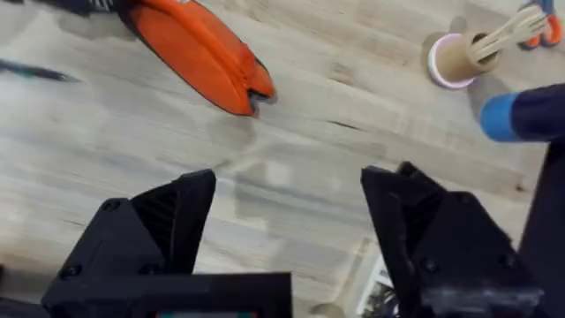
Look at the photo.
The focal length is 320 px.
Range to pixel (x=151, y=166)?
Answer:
About 17in.
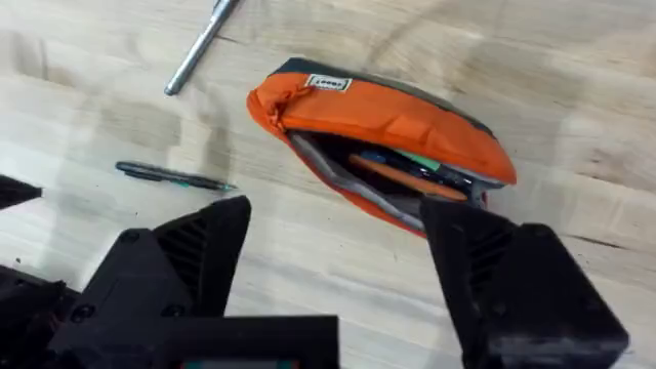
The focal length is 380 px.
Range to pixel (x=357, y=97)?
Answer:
About 12in.
